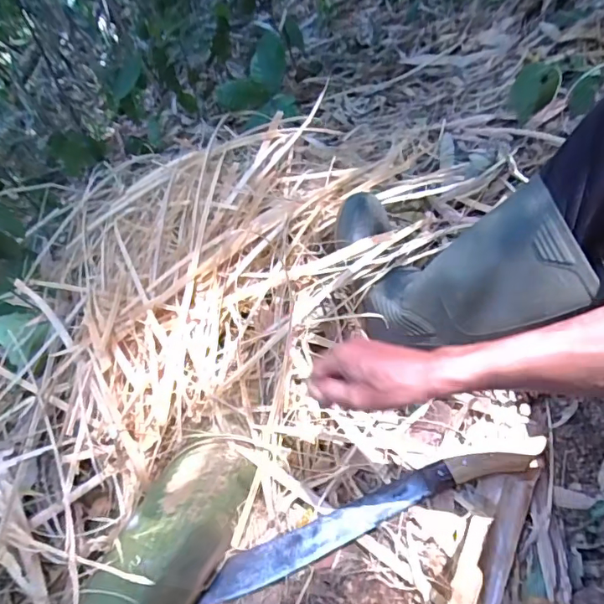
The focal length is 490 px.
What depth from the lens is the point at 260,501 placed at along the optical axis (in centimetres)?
64.1

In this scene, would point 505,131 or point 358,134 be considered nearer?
point 505,131

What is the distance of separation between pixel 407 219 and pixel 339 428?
0.359 m

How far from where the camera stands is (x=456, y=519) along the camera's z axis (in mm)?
588

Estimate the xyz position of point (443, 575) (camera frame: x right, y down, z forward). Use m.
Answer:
(0.163, 0.316, 0.570)

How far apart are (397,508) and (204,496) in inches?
9.35

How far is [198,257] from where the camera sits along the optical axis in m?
0.718

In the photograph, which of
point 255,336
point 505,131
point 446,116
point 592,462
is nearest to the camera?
point 592,462

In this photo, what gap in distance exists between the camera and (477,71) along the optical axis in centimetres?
130.0

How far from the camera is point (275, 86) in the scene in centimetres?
138.6

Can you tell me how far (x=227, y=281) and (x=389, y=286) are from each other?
0.775 feet

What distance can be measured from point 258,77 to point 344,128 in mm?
360

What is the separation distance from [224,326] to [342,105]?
88.8cm

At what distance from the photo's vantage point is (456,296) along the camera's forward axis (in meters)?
0.606

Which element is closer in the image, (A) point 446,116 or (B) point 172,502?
(B) point 172,502

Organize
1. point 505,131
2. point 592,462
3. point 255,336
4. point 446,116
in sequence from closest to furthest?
point 592,462 → point 255,336 → point 505,131 → point 446,116

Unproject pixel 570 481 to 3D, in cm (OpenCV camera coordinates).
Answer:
(31.7, 21.2, 58.1)

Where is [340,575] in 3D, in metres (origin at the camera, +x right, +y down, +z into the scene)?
(0.047, 0.334, 0.605)

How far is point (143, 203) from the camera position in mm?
878

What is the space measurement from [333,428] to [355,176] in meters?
0.420

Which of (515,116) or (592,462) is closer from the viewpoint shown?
(592,462)

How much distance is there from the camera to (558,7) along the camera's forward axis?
1.176 meters

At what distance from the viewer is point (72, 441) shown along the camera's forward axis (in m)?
0.698
